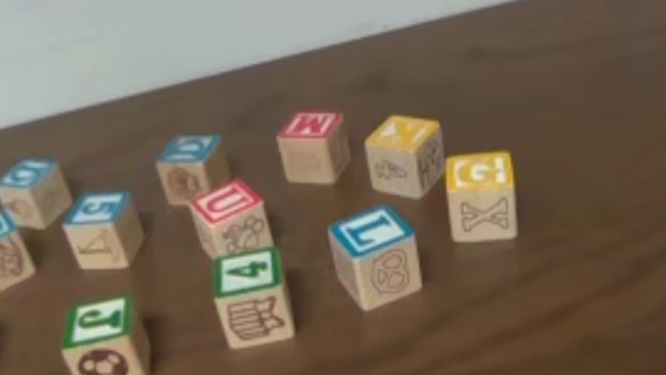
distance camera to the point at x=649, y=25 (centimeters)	54.1
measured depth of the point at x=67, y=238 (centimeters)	41.1
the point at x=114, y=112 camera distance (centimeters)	58.5
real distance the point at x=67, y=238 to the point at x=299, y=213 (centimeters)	12.5
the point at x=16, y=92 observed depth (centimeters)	58.3
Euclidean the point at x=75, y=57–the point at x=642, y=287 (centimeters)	41.6
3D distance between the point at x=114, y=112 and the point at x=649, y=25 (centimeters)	37.0
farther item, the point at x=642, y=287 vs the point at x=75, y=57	point at x=75, y=57
